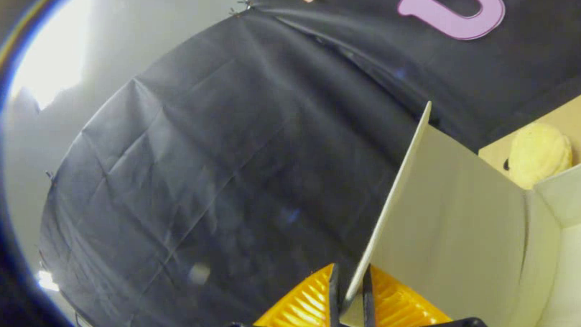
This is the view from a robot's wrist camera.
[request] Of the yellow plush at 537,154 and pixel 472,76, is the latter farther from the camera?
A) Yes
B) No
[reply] A)
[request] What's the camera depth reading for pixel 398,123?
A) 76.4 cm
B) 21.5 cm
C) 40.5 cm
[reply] A)
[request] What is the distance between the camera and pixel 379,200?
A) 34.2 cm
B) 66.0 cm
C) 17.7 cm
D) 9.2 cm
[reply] B)
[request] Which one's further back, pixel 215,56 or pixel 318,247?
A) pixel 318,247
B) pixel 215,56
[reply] B)
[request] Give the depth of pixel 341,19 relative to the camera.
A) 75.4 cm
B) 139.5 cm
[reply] A)
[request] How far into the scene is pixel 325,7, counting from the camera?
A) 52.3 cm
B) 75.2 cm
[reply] B)
